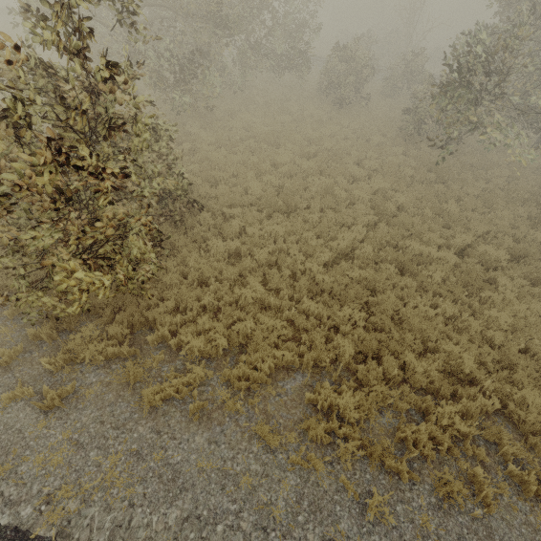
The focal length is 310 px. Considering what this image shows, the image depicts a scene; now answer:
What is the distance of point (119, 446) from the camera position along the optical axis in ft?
17.1

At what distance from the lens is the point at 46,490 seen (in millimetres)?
4733

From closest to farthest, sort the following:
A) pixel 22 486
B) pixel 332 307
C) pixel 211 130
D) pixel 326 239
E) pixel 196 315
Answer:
pixel 22 486
pixel 196 315
pixel 332 307
pixel 326 239
pixel 211 130

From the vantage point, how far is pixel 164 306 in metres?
6.87

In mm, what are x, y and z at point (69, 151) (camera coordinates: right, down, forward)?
(-2114, -1257, 3188)

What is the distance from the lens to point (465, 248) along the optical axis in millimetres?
10451

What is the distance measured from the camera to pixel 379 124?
691 inches

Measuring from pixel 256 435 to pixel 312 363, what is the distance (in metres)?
1.74

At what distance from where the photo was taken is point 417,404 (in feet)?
20.1

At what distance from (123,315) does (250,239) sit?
3963 millimetres

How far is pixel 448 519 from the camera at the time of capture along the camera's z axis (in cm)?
498

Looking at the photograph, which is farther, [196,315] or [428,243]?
[428,243]

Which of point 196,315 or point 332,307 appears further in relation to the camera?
point 332,307

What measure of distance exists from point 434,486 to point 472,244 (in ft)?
26.9

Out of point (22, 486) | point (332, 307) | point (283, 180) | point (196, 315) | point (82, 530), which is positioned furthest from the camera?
point (283, 180)

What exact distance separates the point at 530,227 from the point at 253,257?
1035cm

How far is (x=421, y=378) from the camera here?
6490 mm

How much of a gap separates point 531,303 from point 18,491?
11.9 meters

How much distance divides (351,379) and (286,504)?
2.41m

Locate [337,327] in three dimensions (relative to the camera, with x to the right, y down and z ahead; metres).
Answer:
(1.67, 1.39, 7.61)

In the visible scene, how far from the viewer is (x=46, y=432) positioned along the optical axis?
5.26m

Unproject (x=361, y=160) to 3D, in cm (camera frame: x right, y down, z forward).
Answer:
(443, -539, 1460)
